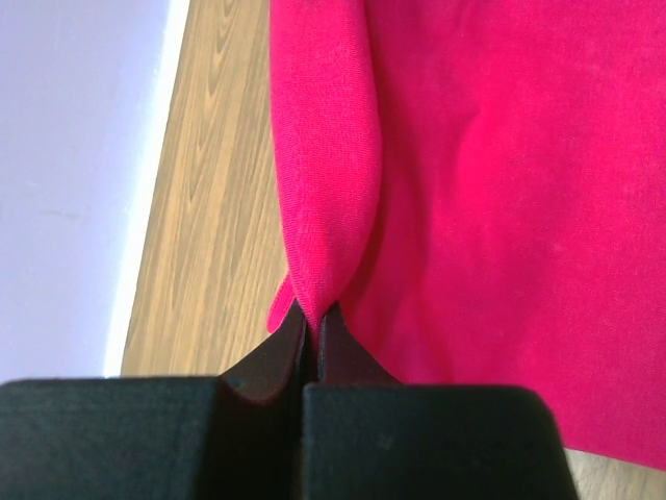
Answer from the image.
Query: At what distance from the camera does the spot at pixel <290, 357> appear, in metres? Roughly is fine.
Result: 0.09 metres
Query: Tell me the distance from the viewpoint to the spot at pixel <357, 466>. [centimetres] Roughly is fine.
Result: 3 centimetres
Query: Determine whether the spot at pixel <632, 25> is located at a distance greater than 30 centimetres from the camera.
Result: no
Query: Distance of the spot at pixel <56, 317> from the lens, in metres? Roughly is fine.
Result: 0.40 metres
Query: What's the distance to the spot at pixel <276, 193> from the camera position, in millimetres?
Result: 291 millimetres
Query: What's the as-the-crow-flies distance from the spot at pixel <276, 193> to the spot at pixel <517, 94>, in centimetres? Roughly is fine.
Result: 17 centimetres
